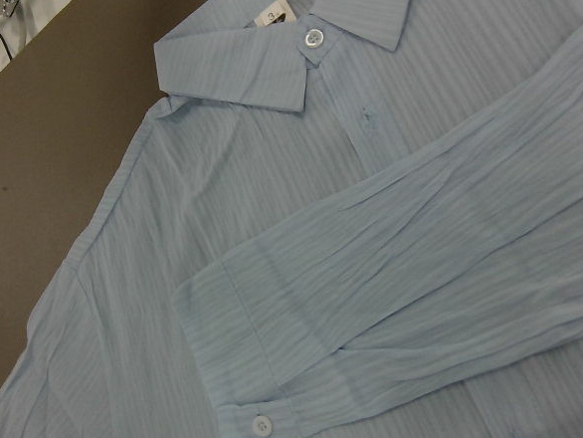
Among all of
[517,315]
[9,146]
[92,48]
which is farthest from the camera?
[9,146]

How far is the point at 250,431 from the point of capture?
0.278m

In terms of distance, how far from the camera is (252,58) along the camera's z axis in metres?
0.316

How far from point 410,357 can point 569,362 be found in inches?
2.86

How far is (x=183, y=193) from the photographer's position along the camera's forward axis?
0.329 m

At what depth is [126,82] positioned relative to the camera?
1.210ft

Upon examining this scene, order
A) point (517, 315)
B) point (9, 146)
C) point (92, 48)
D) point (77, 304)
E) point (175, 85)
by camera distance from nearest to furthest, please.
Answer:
point (517, 315) < point (175, 85) < point (77, 304) < point (92, 48) < point (9, 146)

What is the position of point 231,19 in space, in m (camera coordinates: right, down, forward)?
(-0.043, -0.142, 0.329)

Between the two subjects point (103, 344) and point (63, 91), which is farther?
point (63, 91)

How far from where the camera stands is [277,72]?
305 millimetres

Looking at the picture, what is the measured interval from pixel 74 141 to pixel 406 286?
30.0cm

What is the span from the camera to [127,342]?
33.4cm

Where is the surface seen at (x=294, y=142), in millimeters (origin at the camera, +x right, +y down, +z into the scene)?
(2, -49, 294)

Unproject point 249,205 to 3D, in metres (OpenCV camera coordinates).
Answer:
(-0.028, -0.009, 0.303)

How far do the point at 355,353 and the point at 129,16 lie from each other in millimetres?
317

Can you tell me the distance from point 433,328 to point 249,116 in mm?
178

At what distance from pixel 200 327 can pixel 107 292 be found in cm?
9.2

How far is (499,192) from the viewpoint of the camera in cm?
23.6

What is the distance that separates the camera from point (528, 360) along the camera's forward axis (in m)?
0.220

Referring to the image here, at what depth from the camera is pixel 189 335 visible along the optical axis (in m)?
0.309

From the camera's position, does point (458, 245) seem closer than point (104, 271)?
Yes

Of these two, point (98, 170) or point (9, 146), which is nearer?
point (98, 170)

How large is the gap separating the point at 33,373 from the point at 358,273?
291mm
